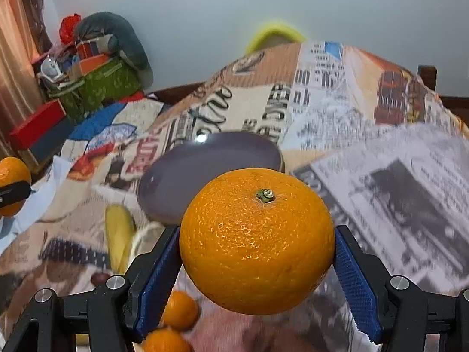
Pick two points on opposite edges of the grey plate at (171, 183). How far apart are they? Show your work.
Real span ≈ 19.2 cm
Edge pixels: (139, 204), (267, 139)
Apparent span = √((267 − 139)² + (204 − 139)²) = 144 px
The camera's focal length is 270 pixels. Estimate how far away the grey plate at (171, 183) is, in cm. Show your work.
Distance from the camera = focal length × real span ÷ apparent span = 270 × 19.2 ÷ 144 = 36.0 cm
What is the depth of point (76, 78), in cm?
129.8
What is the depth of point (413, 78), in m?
0.524
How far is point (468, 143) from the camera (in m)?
0.345
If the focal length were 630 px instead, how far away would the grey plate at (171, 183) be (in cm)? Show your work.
Distance from the camera = focal length × real span ÷ apparent span = 630 × 19.2 ÷ 144 = 84.0 cm
